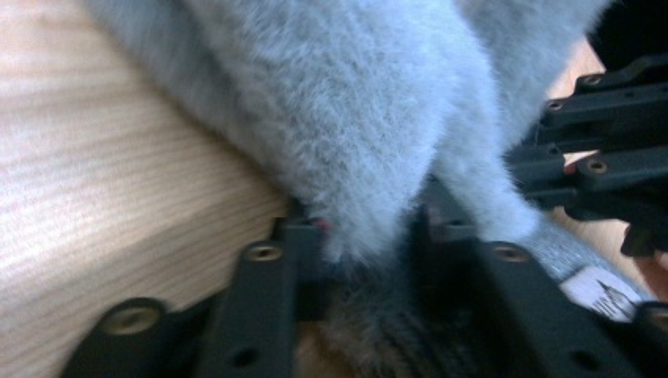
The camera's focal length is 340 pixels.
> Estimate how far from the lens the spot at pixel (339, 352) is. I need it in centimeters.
9.3
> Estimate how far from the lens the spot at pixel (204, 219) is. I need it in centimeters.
10.1
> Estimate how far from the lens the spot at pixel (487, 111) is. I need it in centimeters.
9.2
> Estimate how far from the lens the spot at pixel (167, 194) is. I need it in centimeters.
9.8
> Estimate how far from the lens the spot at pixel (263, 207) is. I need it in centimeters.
10.1
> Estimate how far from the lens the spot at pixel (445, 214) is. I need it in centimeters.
8.0
